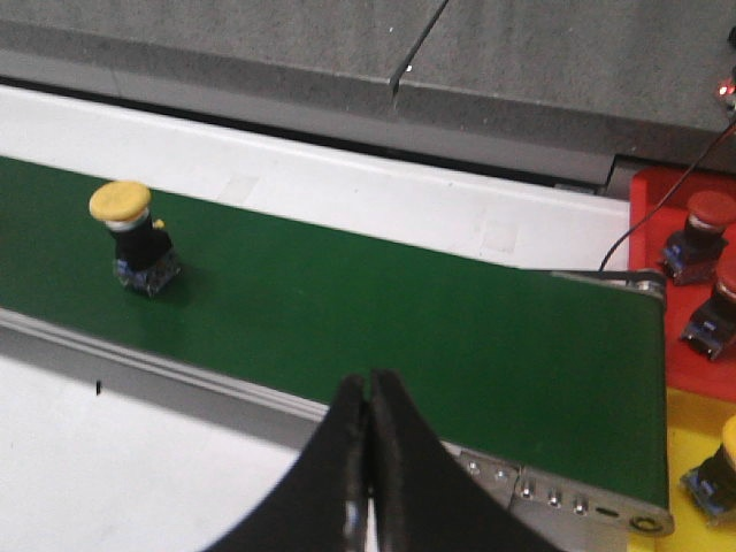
Is the spot at pixel (229, 427) or is the spot at pixel (733, 147) the farther one from the camera?

The spot at pixel (733, 147).

At what distance from the camera does the spot at pixel (347, 240) appear? Roughly is fine. Write numbers in words.

Forty-four centimetres.

Tell me the distance between the spot at pixel (518, 155) and the spot at pixel (229, 427). Roughly is fine. Write numbers in words.

Thirty-nine centimetres.

How far would I have to move to get from the spot at pixel (368, 268) to the spot at pixel (629, 234) in a straight line? Roughly is fine. Write numbers in words.

Twenty-five centimetres.

Who's farther from the camera here, the spot at pixel (629, 234) or the spot at pixel (518, 155)?

The spot at pixel (518, 155).

How far away from the viewer does the spot at pixel (480, 178) sit? Roughly is fine. Write numbers in words.

Sixty centimetres.

What's the camera's distance to the spot at pixel (368, 268)? Roughly is fine. Write numbers in words.

Forty-two centimetres.

